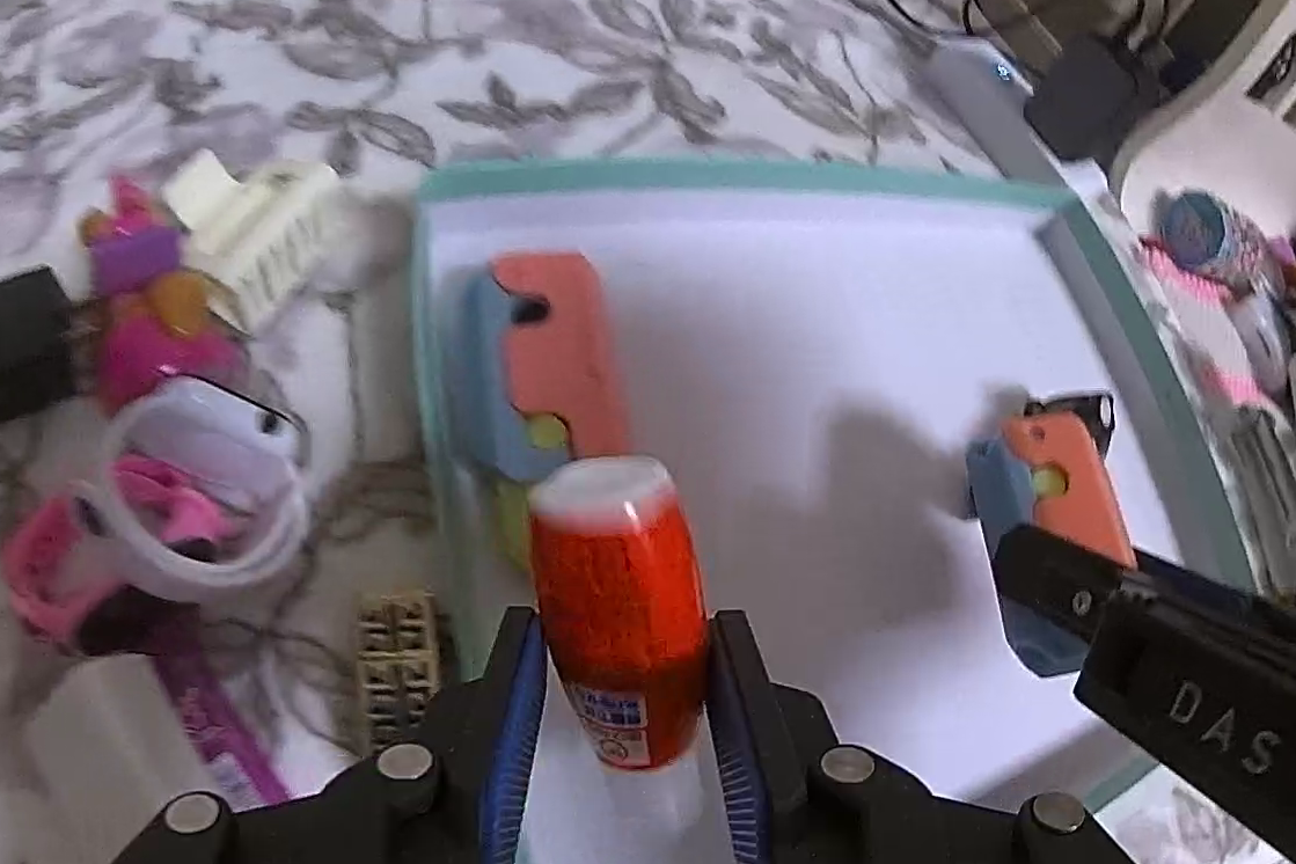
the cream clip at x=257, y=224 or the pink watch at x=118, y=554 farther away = cream clip
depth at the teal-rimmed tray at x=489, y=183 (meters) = 0.204
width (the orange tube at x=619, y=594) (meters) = 0.026
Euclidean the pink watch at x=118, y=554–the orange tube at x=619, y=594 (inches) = 4.3
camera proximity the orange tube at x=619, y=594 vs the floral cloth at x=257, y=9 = orange tube
